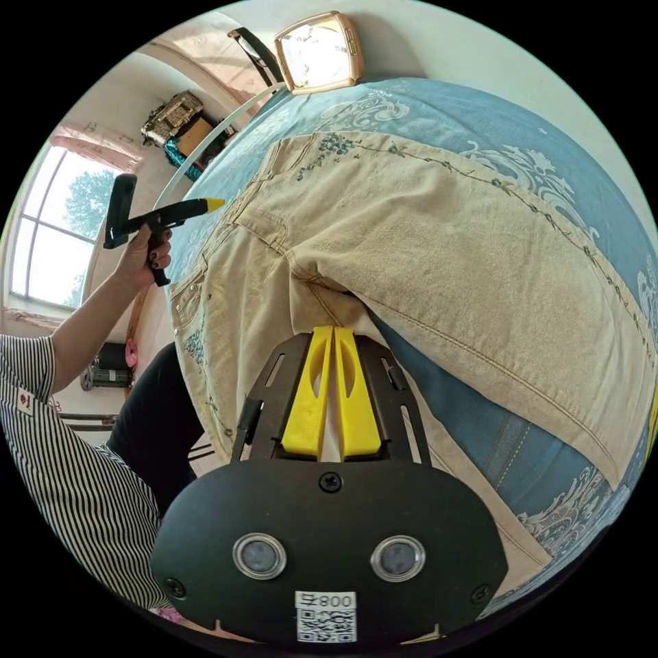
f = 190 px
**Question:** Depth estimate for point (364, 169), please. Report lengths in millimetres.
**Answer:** 200

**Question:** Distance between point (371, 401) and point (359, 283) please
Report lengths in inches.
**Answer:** 3.7

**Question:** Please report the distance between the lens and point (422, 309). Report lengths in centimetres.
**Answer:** 13.1

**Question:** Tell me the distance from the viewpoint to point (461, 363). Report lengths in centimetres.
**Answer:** 12.6

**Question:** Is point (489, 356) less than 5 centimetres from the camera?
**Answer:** No

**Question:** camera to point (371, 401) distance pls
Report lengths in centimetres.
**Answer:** 7.4

